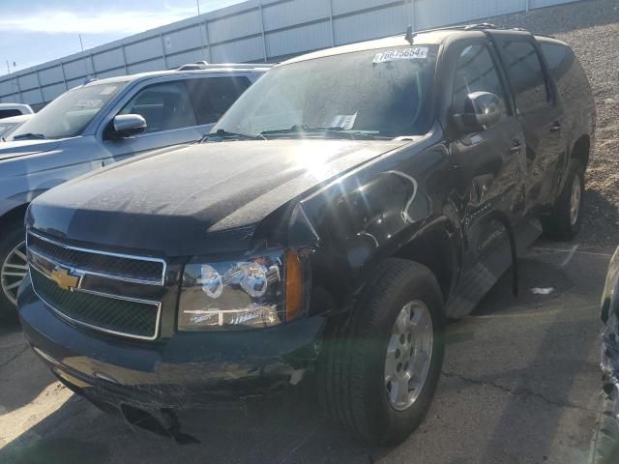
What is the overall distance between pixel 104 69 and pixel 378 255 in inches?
1753

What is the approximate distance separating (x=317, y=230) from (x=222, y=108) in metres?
4.40

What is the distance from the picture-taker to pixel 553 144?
4227 mm

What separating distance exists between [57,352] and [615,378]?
2.22 metres

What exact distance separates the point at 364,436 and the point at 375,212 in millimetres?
985

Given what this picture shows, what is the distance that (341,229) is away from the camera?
7.06 ft

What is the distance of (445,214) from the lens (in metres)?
2.75

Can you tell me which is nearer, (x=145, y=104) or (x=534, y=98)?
(x=534, y=98)

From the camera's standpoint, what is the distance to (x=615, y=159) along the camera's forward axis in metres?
6.49

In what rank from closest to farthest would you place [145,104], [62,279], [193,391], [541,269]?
[193,391]
[62,279]
[541,269]
[145,104]

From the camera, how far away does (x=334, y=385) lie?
2.21 metres

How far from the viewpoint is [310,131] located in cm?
317

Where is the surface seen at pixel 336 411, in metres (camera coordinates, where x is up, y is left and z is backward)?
(-0.77, -0.11, -2.27)

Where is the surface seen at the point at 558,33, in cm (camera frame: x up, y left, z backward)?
(569, -713, -1520)

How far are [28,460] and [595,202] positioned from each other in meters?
5.73

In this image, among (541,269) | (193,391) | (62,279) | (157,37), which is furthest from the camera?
(157,37)

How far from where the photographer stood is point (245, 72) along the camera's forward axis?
6.49 meters

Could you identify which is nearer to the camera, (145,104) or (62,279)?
(62,279)

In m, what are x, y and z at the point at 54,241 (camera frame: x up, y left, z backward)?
(-0.04, 1.17, -2.45)

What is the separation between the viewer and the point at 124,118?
473 centimetres

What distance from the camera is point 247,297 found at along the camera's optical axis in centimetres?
199

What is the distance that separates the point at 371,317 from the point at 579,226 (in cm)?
398

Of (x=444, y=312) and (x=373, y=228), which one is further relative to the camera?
(x=444, y=312)
